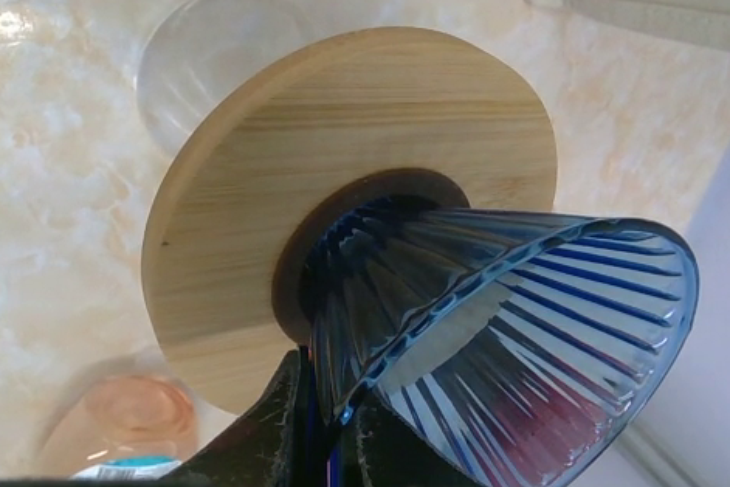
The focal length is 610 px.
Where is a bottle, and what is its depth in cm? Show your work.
Pixel: (130, 427)
Endpoints: (55, 427), (196, 427)
Size in pixels = 196 - 55 = 141 px
Actual size: about 7.4 cm
Distance from the camera = focal length * actual size / size in pixels = 610 * 7.4 / 141 = 32.0 cm
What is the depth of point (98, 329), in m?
0.316
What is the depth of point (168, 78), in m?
0.254
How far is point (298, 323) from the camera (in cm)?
16.4
